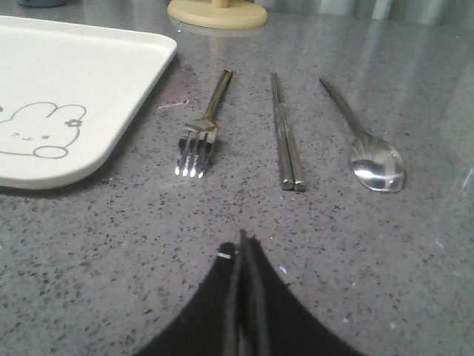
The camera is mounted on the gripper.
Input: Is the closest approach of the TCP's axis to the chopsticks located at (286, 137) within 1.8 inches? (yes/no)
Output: Yes.
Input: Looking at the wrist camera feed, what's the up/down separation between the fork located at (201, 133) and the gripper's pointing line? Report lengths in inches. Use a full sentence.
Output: Viewed through the wrist-mounted camera, the fork located at (201, 133) is displaced vertically from the gripper's boresight by 0.4 inches up.
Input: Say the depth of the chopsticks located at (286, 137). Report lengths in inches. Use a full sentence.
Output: The distance from the camera to the chopsticks located at (286, 137) is 10.4 inches.
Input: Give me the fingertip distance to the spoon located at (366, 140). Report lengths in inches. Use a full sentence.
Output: The distance separating the spoon located at (366, 140) from the fingertips is 7.3 inches.
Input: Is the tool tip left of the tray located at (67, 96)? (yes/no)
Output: No.
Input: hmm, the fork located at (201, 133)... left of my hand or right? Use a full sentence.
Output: Relative to my fingers, the fork located at (201, 133) is on my left.
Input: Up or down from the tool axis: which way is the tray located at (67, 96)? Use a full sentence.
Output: For pointing at the tray located at (67, 96), the required vertical shift in the gripper's own frame is up.
